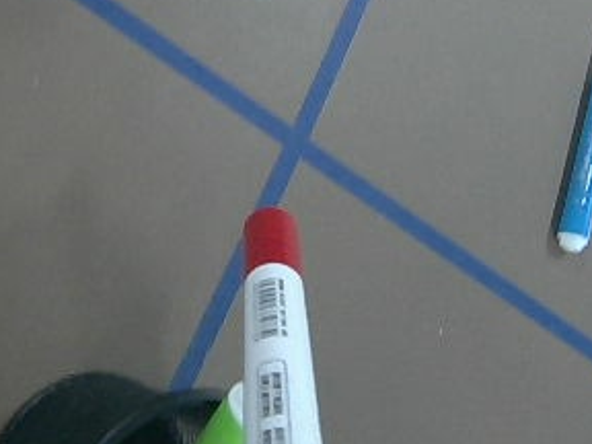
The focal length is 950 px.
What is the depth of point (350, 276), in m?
0.448
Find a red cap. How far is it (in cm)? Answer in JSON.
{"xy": [270, 229], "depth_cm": 24.4}
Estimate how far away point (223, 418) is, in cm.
29.1
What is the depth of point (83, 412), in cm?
34.3
